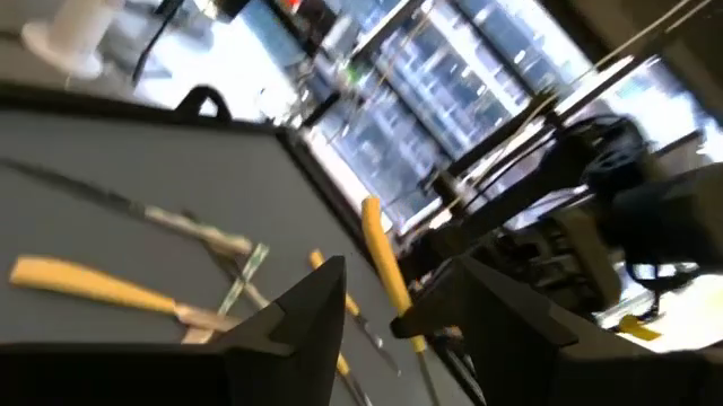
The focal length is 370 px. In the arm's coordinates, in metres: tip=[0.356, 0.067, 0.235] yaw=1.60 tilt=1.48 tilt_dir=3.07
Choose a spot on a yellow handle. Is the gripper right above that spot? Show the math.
Yellow handle: pixel (41, 272)
Where the gripper would land: below the picture
Gap right in the picture ≈ -0.089 m
Gap up in the picture ≈ 0.114 m
Picture right, in the arm's axes = (cos(yaw), sin(yaw)) = (cos(1.60), sin(1.60)) = (-0.029, 1.000)
Picture up, in the arm's axes = (-sin(yaw), cos(yaw)) = (-1.000, -0.029)
Move = gap right × picture right + gap up × picture up = -0.089 × (-0.029, 1.000) + 0.114 × (-1.000, -0.029) = (-0.111, -0.092) m
New position = tip + move = (0.356, 0.067) + (-0.111, -0.092) = (0.245, -0.025) m
Length of the move = √((-0.111)² + (-0.092)²) = 0.144 m
Lined up (within 0.02 m)? 0.144 ≥ 0.02, so no
